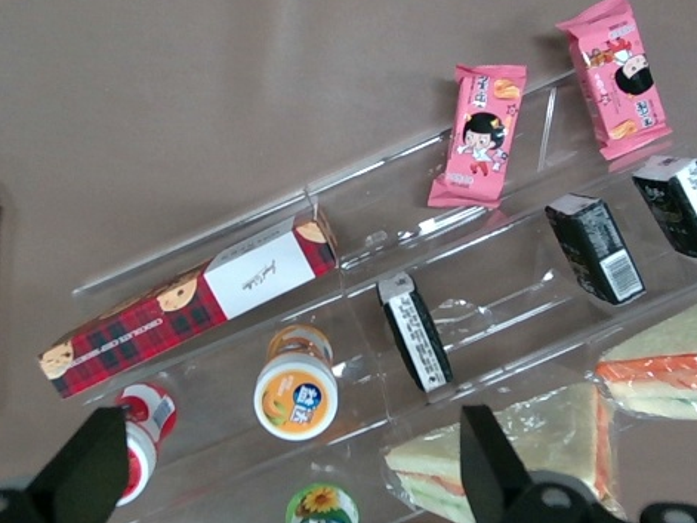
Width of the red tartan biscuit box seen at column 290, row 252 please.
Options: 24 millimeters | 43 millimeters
43 millimeters
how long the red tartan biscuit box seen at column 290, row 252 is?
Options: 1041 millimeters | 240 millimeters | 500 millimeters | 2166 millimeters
240 millimeters
